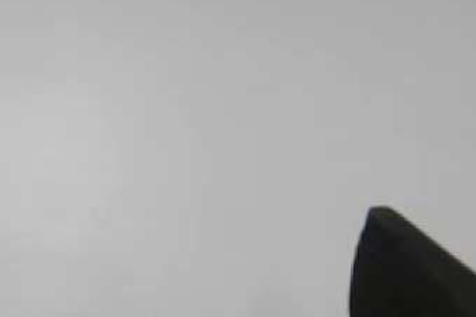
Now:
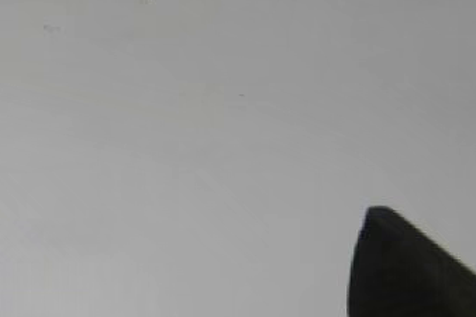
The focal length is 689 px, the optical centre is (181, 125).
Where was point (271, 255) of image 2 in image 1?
[241, 94]
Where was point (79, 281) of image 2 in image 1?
[32, 133]
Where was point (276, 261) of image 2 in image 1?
[247, 99]
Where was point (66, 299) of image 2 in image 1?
[20, 153]
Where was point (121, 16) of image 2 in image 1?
out of view
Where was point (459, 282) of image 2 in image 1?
on the gripper
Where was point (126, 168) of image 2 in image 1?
out of view
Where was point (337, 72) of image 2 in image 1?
out of view
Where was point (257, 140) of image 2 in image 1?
out of view
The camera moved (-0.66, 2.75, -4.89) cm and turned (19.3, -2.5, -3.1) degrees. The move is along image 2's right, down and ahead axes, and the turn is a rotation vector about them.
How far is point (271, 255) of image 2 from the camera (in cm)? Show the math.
Match in image 1: (241, 94)
Lens distortion: small
With the camera's turn undone = (241, 94) rotated by (-19.3, 2.5, 3.1) degrees = (270, 337)
Parallax in y = 337 − 255 = 82 px
Pixels from centre = 337 − 125 = 212 px
Depth = (focal length × move down − pixels from centre × move ahead) / parallax = (689 × 2.75 − 212 × (-4.89)) / 82 = (1894.75 − (-1036.68)) / 82 = 2931.43 / 82 = 35.7 cm
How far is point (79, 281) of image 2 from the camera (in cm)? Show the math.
Match in image 1: (32, 133)
Lens distortion: small
With the camera's turn undone = (32, 133) rotated by (-19.3, 2.5, 3.1) degrees = (49, 366)
Parallax in y = 366 − 281 = 85 px
Pixels from centre = 366 − 125 = 241 px
Depth = (focal length × move down − pixels from centre × move ahead) / parallax = (689 × 2.75 − 241 × (-4.89)) / 85 = (1894.75 − (-1178.49)) / 85 = 3073.24 / 85 = 36.2 cm
